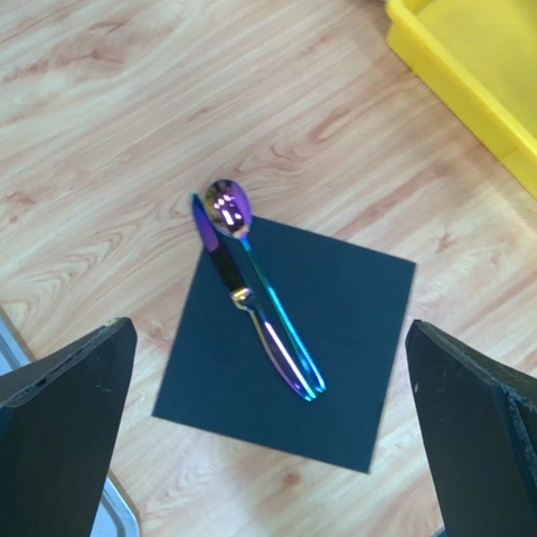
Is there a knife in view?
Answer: Yes, there is.
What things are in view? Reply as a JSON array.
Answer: ["spoon", "knife", "dark square mat", "yellow container", "grey-blue tray", "gripper fingers"]
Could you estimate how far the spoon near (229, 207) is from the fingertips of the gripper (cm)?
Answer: 28.9
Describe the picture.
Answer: A shiny iridescent spoon and knife lie side by side on a dark square on a wood-grain surface, with a yellow container and a grey-blue tray at the edges and two dark gripper fingers in the foreground.
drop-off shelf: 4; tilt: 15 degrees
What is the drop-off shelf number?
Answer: The drop-off shelf number is 4.
